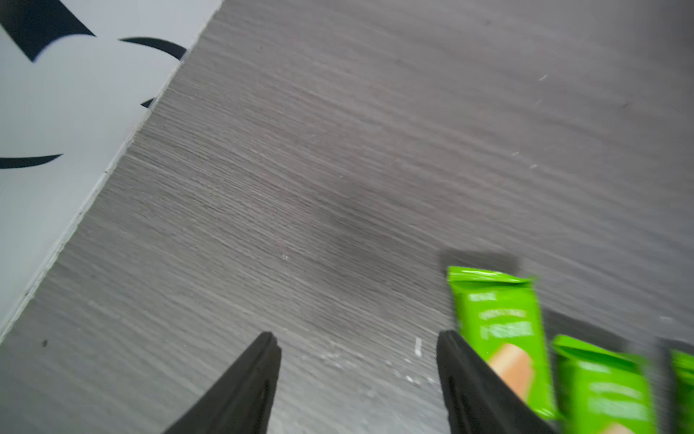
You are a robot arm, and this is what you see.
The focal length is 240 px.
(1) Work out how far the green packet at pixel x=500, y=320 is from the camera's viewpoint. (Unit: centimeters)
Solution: 14.6
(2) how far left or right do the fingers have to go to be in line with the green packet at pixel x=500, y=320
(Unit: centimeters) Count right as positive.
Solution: 9.1
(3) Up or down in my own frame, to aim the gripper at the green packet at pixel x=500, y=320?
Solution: down
